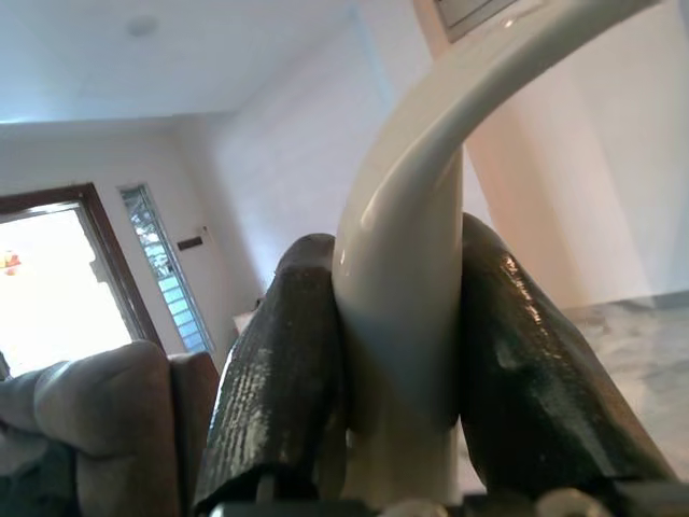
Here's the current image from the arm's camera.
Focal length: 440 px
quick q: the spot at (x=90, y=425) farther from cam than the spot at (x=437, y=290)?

yes

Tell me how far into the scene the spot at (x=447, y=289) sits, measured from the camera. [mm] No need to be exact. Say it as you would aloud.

sixty-two millimetres

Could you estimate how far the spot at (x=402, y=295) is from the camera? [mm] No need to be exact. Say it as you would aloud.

sixty-four millimetres

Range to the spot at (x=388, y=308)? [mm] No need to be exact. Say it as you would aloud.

sixty-five millimetres

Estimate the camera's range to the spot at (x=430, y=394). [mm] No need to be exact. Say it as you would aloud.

sixty-nine millimetres

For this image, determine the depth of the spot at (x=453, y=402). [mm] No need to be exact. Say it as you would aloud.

seventy millimetres

